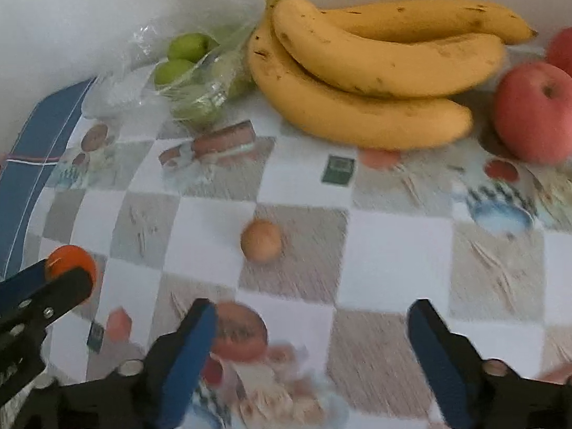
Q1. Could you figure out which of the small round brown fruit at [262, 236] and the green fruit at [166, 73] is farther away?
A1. The green fruit

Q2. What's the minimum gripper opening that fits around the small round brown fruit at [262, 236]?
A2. 1.0 inches

